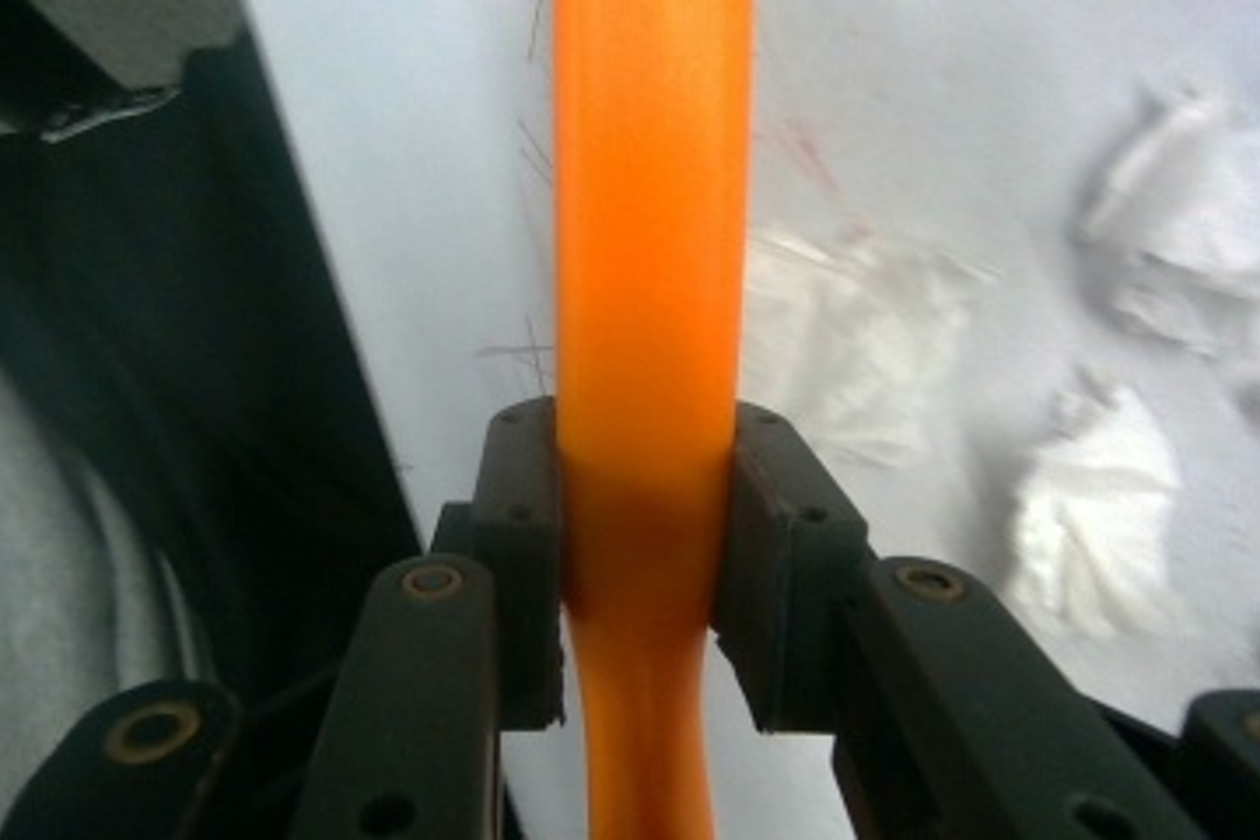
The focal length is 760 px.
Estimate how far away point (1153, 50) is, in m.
0.14
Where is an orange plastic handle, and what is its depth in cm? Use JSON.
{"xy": [652, 54], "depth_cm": 7.7}
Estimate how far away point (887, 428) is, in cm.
15.1
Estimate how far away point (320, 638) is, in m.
0.27
